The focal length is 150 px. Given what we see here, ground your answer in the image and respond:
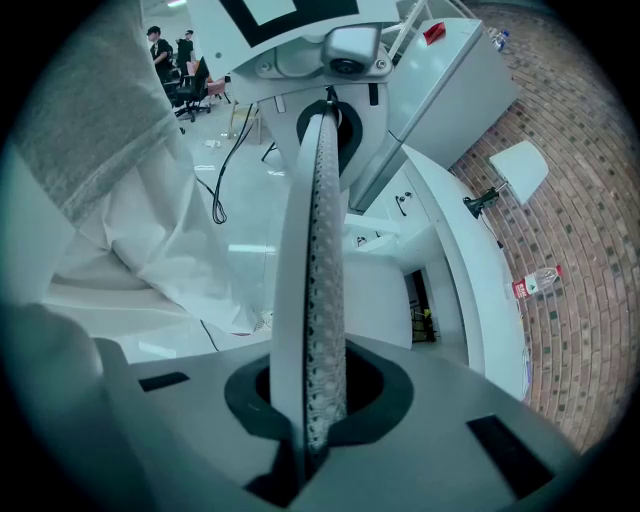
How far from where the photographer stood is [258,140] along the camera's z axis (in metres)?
1.33

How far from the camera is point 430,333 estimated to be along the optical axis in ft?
2.97

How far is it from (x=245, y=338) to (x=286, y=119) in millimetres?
900

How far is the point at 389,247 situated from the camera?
65.5cm

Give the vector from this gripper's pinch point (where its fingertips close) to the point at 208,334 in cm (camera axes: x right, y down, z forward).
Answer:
(-61.0, 36.4, 53.6)

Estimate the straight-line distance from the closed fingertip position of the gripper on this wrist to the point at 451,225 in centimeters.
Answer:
47.0

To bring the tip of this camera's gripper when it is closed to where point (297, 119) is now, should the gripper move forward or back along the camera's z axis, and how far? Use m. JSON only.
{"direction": "back", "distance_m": 0.019}

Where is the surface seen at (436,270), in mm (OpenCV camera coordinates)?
(688, 82, 790)

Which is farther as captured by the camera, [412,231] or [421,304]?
[421,304]

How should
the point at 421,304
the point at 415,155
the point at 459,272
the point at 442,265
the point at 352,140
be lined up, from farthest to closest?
the point at 421,304 > the point at 442,265 > the point at 415,155 > the point at 459,272 > the point at 352,140

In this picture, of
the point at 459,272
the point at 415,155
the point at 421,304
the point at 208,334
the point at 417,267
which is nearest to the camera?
the point at 459,272

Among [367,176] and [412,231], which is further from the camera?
[367,176]

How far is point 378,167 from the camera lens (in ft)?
2.87

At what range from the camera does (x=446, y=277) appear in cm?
71.8

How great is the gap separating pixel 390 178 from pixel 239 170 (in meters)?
1.22

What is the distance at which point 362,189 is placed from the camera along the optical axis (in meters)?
1.06

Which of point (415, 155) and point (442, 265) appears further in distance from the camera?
point (442, 265)

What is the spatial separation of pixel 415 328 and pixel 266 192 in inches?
59.58

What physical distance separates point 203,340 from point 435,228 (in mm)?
1196

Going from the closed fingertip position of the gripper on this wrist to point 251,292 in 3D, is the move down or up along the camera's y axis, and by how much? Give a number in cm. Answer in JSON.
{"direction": "down", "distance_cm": 14.7}

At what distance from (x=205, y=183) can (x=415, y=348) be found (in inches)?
73.97

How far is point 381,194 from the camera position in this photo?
71.8cm

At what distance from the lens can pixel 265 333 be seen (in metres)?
0.73

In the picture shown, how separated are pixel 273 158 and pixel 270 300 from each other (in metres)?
1.29

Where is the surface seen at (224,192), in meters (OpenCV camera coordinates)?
(-0.754, -0.493, 0.980)

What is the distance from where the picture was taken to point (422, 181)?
18.53 inches

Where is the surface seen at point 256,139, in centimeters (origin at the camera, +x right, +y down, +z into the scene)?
(-73.4, -129.3, 133.0)
